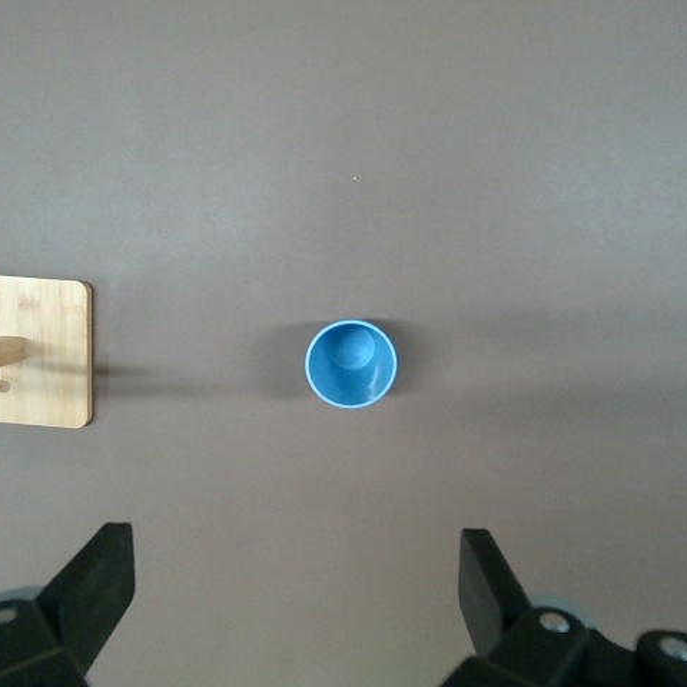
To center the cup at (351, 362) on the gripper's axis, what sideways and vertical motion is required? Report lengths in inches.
right by 1.2 in and up by 0.4 in
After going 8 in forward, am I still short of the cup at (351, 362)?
yep
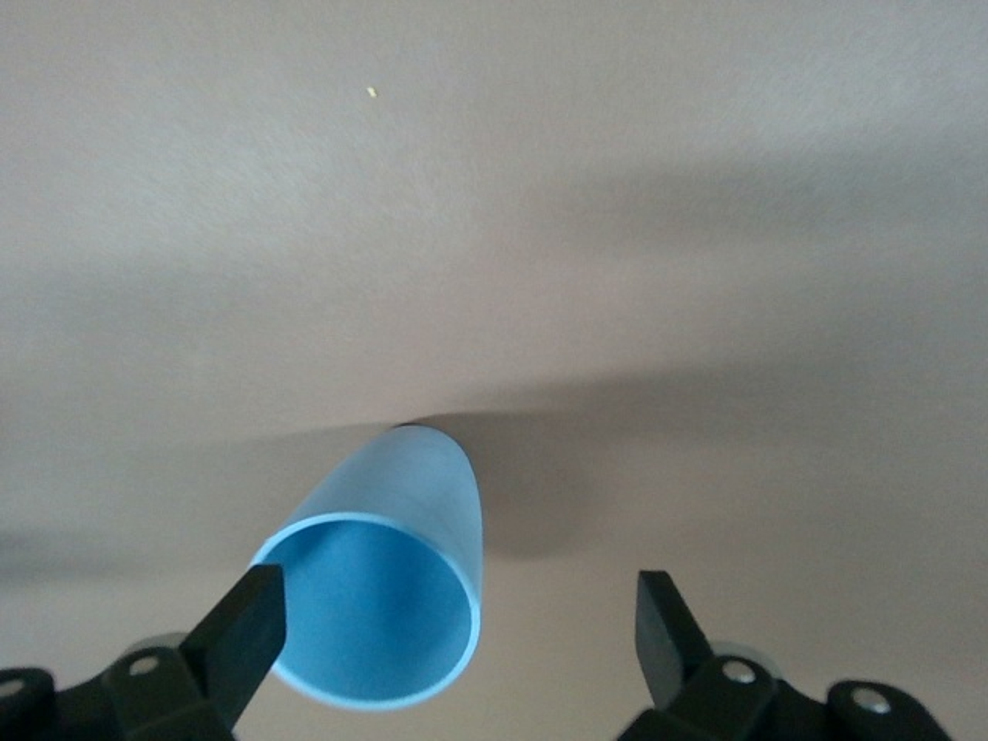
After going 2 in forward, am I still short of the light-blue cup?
yep
